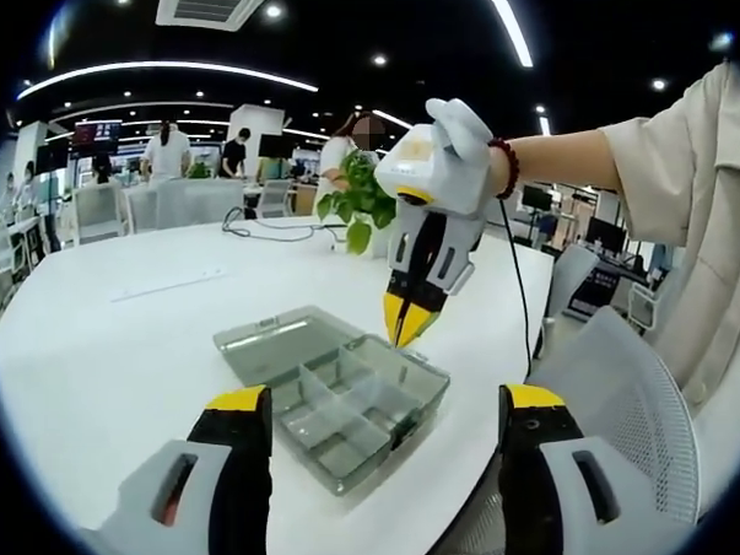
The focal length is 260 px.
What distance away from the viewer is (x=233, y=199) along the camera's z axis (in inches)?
42.39

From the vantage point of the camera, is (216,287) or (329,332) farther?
(216,287)

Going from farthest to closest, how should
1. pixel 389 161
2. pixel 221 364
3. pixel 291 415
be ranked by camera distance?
pixel 221 364, pixel 291 415, pixel 389 161

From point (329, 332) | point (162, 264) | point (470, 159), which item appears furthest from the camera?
point (162, 264)

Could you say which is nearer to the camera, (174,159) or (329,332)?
(329,332)

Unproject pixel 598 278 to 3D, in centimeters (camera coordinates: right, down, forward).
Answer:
(257.0, 1.5, 208.2)

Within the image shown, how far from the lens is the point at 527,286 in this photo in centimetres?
72.7

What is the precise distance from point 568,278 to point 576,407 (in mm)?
1239

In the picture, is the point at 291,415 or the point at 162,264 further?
the point at 162,264

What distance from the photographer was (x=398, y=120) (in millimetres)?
4861

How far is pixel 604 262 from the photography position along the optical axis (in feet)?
6.579

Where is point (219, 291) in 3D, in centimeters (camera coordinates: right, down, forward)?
(-28.8, 2.7, 43.4)

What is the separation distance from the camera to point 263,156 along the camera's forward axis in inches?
131.88

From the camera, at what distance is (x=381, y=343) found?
0.975ft

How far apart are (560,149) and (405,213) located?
6.57 inches

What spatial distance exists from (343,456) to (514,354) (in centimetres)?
32.2

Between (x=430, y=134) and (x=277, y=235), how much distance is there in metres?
0.817

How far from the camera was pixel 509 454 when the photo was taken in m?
0.063

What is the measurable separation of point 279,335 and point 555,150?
1.218 ft

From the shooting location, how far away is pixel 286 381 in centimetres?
23.0

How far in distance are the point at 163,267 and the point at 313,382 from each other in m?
0.534

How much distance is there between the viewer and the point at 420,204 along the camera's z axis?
0.172 m

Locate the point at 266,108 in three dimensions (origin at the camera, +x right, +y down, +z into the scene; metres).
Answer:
(-2.289, -3.635, 4.429)
